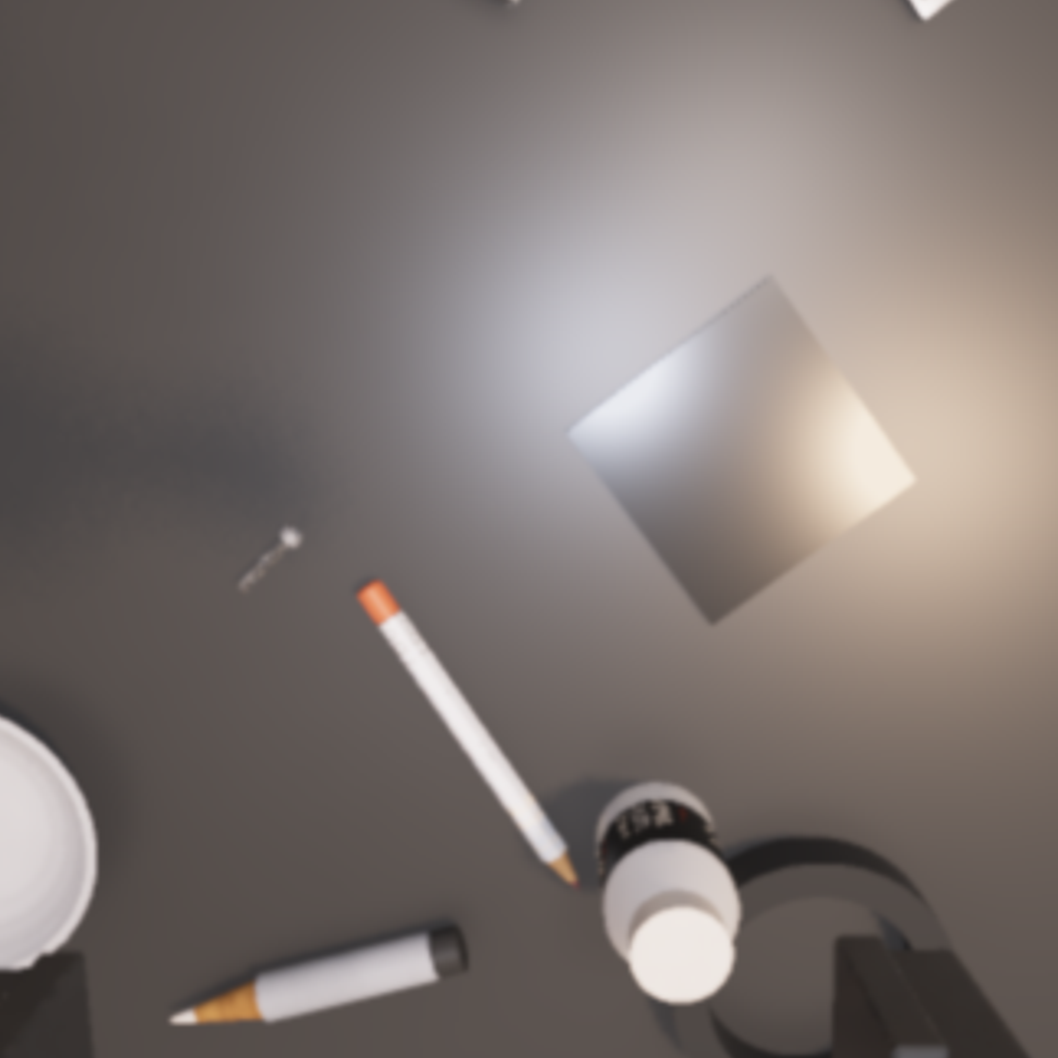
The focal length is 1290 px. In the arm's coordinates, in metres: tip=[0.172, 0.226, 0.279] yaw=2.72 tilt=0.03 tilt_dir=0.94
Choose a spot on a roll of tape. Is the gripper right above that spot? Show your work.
Roll of tape: pixel (758, 889)
Spot straight below the gripper: (509, 571)
Offset right in the image ≈ 0.084 m
Offset up in the image ≈ -0.109 m
Image right, in the arm's axes = (cos(yaw), sin(yaw)) = (cos(2.72), sin(2.72)) = (-0.912, 0.409)
Image up, in the arm's axes = (-sin(yaw), cos(yaw)) = (-0.409, -0.912)
Move = offset right × image right + offset up × image up = 0.084 × (-0.912, 0.409) + (-0.109) × (-0.409, -0.912) = (-0.032, 0.134) m
Target = tip + move = (0.172, 0.226) + (-0.032, 0.134) = (0.140, 0.360) m
Length of the move = √((-0.032)² + 0.134²) = 0.138 m
Lined up (within 0.02 m)? 0.138 ≥ 0.02, so no
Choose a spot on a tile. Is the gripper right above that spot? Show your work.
Tile: pixel (741, 453)
Spot straight below the gripper: (509, 571)
Offset right in the image ≈ 0.079 m
Offset up in the image ≈ 0.040 m
Image right, in the arm's axes = (cos(yaw), sin(yaw)) = (cos(2.72), sin(2.72)) = (-0.912, 0.409)
Image up, in the arm's axes = (-sin(yaw), cos(yaw)) = (-0.409, -0.912)
Move = offset right × image right + offset up × image up = 0.079 × (-0.912, 0.409) + 0.040 × (-0.409, -0.912) = (-0.088, -0.004) m
Target = tip + move = (0.172, 0.226) + (-0.088, -0.004) = (0.084, 0.222) m
Length of the move = √((-0.088)² + (-0.004)²) = 0.088 m
Lined up (within 0.02 m)? 0.088 ≥ 0.02, so no
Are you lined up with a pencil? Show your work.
Pencil: pixel (466, 728)
Spot straight below the gripper: (509, 571)
Offset right in the image ≈ -0.016 m
Offset up in the image ≈ -0.054 m
Image right, in the arm's axes = (cos(yaw), sin(yaw)) = (cos(2.72), sin(2.72)) = (-0.912, 0.409)
Image up, in the arm's axes = (-sin(yaw), cos(yaw)) = (-0.409, -0.912)
Move = offset right × image right + offset up × image up = -0.016 × (-0.912, 0.409) + (-0.054) × (-0.409, -0.912) = (0.037, 0.043) m
Target = tip + move = (0.172, 0.226) + (0.037, 0.043) = (0.209, 0.269) m
Length of the move = √(0.037² + 0.043²) = 0.057 m
Lined up (within 0.02 m)? 0.057 ≥ 0.02, so no
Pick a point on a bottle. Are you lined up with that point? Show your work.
Bottle: pixel (666, 892)
Spot straight below the gripper: (509, 571)
Offset right in the image ≈ 0.047 m
Offset up in the image ≈ -0.085 m
Image right, in the arm's axes = (cos(yaw), sin(yaw)) = (cos(2.72), sin(2.72)) = (-0.912, 0.409)
Image up, in the arm's axes = (-sin(yaw), cos(yaw)) = (-0.409, -0.912)
Move = offset right × image right + offset up × image up = 0.047 × (-0.912, 0.409) + (-0.085) × (-0.409, -0.912) = (-0.008, 0.097) m
Target = tip + move = (0.172, 0.226) + (-0.008, 0.097) = (0.164, 0.323) m
Length of the move = √((-0.008)² + 0.097²) = 0.097 m
Lined up (within 0.02 m)? 0.097 ≥ 0.02, so no
